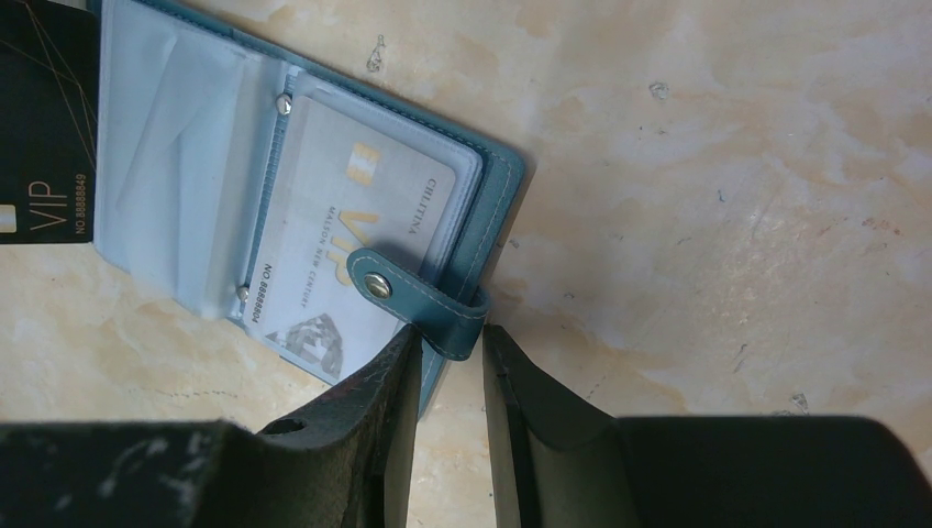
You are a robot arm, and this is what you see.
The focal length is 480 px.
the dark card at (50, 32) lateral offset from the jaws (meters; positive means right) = -0.130
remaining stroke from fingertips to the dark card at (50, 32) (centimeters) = 7.6
